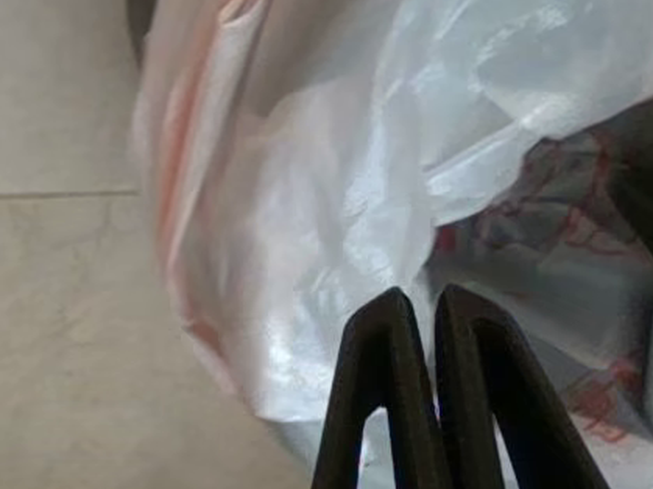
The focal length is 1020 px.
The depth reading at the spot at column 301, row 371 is 11 in.
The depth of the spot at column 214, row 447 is 26 in.
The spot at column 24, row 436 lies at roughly 23 in from the camera.
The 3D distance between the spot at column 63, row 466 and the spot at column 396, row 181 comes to 17 in.
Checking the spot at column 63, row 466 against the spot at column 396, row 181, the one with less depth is the spot at column 396, row 181.
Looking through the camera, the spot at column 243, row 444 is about 26 in away.
